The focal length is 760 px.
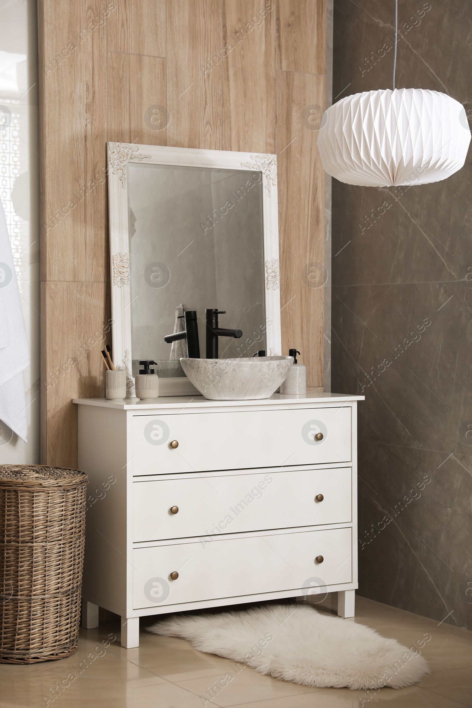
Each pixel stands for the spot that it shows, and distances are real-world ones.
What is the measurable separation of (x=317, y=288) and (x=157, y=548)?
135 centimetres

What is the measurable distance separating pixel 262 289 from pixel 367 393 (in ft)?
2.10

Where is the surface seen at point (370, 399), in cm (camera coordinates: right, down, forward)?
(57, 19, 319)

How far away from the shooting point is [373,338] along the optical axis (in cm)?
319

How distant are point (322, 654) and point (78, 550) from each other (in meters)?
0.83

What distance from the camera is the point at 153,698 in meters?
2.06

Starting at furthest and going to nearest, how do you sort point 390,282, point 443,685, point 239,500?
point 390,282 > point 239,500 > point 443,685

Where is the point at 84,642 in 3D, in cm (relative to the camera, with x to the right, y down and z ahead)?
(-51, 96, 252)

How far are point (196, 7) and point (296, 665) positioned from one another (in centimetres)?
242

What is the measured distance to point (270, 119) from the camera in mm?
3129

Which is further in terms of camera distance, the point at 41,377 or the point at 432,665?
the point at 41,377

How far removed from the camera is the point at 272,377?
8.49 ft

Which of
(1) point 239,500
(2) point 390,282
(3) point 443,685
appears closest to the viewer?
(3) point 443,685

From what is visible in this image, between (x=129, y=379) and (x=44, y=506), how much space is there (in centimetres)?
62

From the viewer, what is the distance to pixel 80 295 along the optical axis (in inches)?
109

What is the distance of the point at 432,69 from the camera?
113 inches

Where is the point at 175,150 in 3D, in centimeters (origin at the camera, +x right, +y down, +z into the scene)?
(-23, -78, 290)

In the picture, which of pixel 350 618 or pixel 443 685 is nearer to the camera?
pixel 443 685

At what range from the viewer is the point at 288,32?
3.16 meters

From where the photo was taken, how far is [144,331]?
2.81 m

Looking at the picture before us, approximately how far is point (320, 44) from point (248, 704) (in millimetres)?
2568

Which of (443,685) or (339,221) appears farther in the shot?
(339,221)

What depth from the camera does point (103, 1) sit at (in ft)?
9.22
